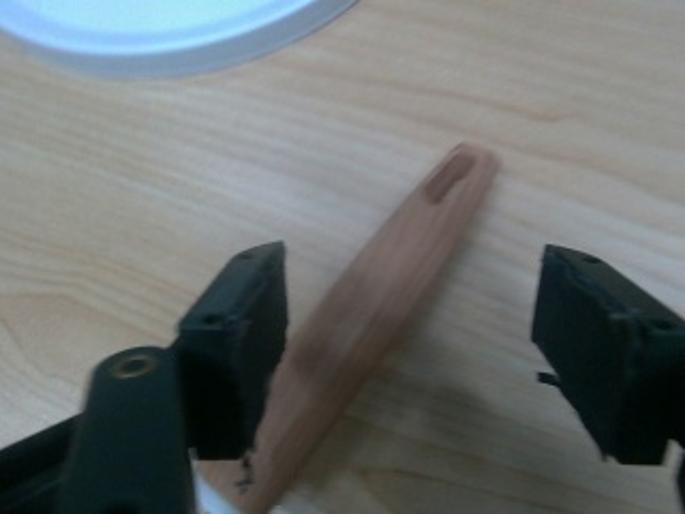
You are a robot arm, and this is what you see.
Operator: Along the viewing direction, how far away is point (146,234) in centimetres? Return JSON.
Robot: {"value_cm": 15.8}
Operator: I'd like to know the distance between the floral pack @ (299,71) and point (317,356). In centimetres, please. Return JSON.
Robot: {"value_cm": null}
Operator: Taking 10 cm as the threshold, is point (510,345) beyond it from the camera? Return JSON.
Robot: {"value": true}
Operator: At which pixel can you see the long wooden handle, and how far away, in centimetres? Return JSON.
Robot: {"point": [373, 311], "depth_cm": 13.4}
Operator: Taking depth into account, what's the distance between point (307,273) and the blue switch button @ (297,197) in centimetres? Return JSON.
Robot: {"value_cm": null}
